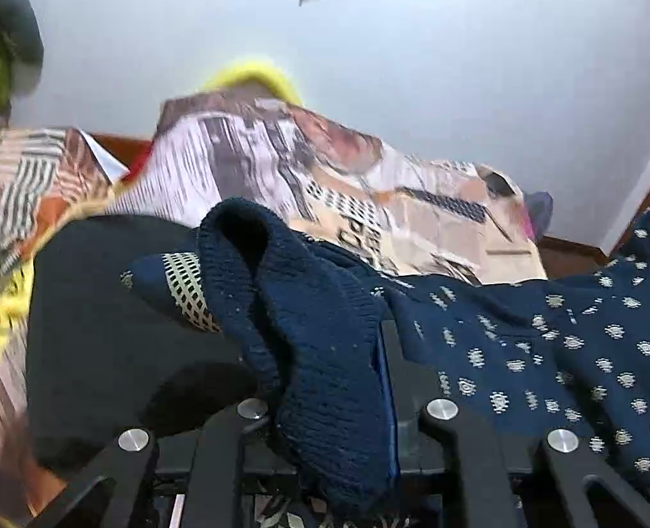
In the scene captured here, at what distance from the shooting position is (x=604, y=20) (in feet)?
3.75

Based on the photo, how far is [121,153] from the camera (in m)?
0.76

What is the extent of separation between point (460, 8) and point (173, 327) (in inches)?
56.04

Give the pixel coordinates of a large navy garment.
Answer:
[592, 354]

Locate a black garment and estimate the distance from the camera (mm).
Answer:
[112, 335], 292 mm

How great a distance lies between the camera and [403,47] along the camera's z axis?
1.25 meters

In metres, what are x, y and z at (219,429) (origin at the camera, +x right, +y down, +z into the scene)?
(-0.022, 0.035, 0.076)

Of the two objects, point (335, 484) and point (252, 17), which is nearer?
point (335, 484)

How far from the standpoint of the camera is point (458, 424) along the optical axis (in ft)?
0.24

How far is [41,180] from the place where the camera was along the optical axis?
659 millimetres

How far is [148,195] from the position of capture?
1.511 feet

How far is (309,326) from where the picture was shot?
0.298ft

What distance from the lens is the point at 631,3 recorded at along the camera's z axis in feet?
3.52

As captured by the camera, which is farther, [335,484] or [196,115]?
[196,115]

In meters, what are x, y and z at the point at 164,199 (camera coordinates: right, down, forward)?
(-0.203, -0.078, 0.463)

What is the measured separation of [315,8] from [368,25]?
19.9 cm

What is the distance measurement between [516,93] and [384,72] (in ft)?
1.93

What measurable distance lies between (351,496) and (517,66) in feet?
5.51

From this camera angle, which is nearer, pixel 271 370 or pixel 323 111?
pixel 271 370
